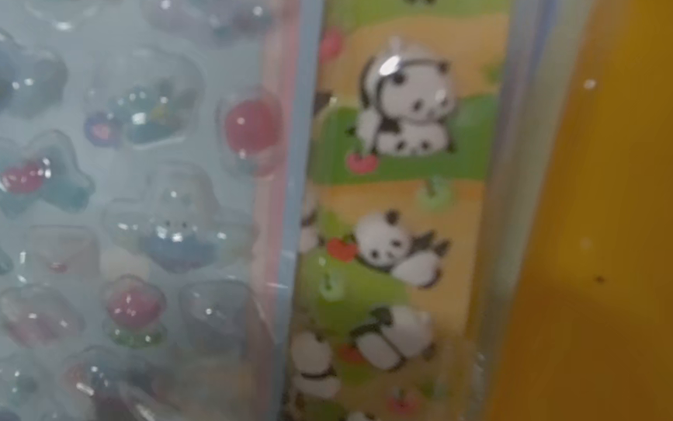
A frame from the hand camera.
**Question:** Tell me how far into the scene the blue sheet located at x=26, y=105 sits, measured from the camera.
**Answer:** 6.9 centimeters

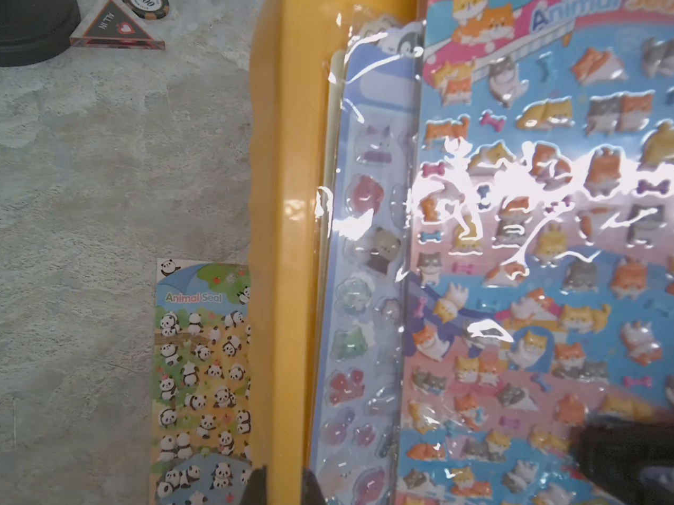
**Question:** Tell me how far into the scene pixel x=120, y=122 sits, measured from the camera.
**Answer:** 24.2 centimeters

